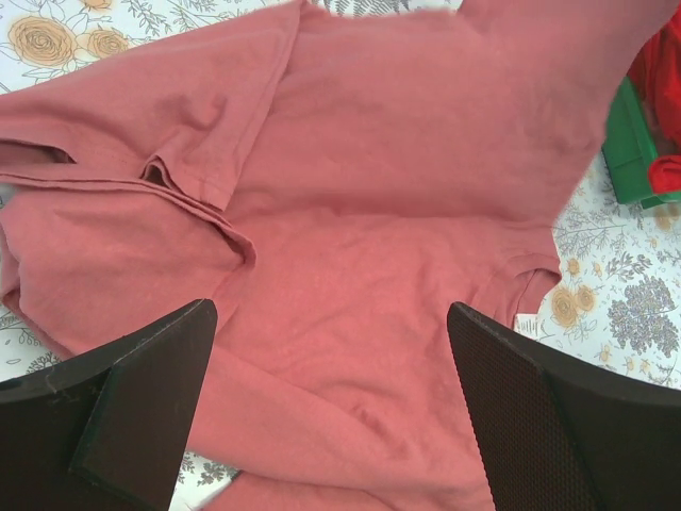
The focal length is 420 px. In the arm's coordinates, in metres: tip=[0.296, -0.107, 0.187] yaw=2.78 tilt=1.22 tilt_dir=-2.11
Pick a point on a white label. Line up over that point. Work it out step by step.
White label: at (526, 325)
Going straight down, the gripper lands at: (223, 348)
Offset right in the picture ≈ 0.306 m
Offset up in the picture ≈ 0.039 m
Picture right, in the arm's axes = (cos(yaw), sin(yaw)) = (cos(2.78), sin(2.78)) = (-0.935, 0.354)
Picture up, in the arm's axes = (-sin(yaw), cos(yaw)) = (-0.354, -0.935)
Move = offset right × picture right + offset up × picture up = 0.306 × (-0.935, 0.354) + 0.039 × (-0.354, -0.935) = (-0.300, 0.072) m
New position = tip + move = (0.296, -0.107) + (-0.300, 0.072) = (-0.004, -0.035) m
Distance to move = √((-0.300)² + 0.072²) = 0.309 m
Lined up before moving (within 0.02 m)? 0.309 ≥ 0.02, so no
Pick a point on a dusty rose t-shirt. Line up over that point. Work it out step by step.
Dusty rose t-shirt: at (394, 160)
Going straight down, the gripper lands at: (223, 348)
Offset right in the picture ≈ 0.125 m
Offset up in the picture ≈ 0.164 m
Picture right, in the arm's axes = (cos(yaw), sin(yaw)) = (cos(2.78), sin(2.78)) = (-0.935, 0.354)
Picture up, in the arm's axes = (-sin(yaw), cos(yaw)) = (-0.354, -0.935)
Move = offset right × picture right + offset up × picture up = 0.125 × (-0.935, 0.354) + 0.164 × (-0.354, -0.935) = (-0.175, -0.109) m
New position = tip + move = (0.296, -0.107) + (-0.175, -0.109) = (0.121, -0.216) m
Distance to move = √((-0.175)² + (-0.109)²) = 0.206 m
Lined up before moving (within 0.02 m)? 0.206 ≥ 0.02, so no
